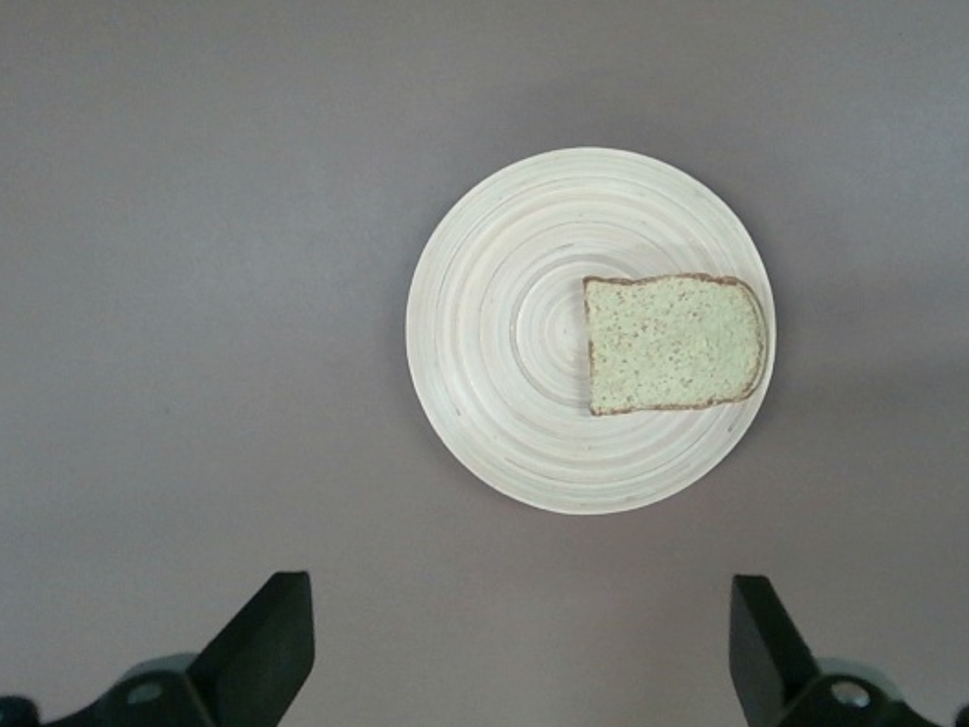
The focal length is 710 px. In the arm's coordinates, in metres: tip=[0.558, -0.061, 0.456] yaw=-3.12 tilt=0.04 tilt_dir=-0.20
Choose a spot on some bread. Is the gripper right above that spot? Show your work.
Bread: at (676, 341)
Spot straight below the gripper: (576, 379)
Gap right in the image ≈ 0.083 m
Gap up in the image ≈ 0.033 m
Image right, in the arm's axes = (cos(yaw), sin(yaw)) = (cos(-3.12), sin(-3.12)) = (-1.000, -0.022)
Image up, in the arm's axes = (-sin(yaw), cos(yaw)) = (0.022, -1.000)
Move = gap right × image right + gap up × image up = 0.083 × (-1.000, -0.022) + 0.033 × (0.022, -1.000) = (-0.082, -0.035) m
Goal = tip + move = (0.558, -0.061) + (-0.082, -0.035) = (0.476, -0.096) m
Length of the move = √((-0.082)² + (-0.035)²) = 0.089 m
Lined up (within 0.02 m)? 0.089 ≥ 0.02, so no
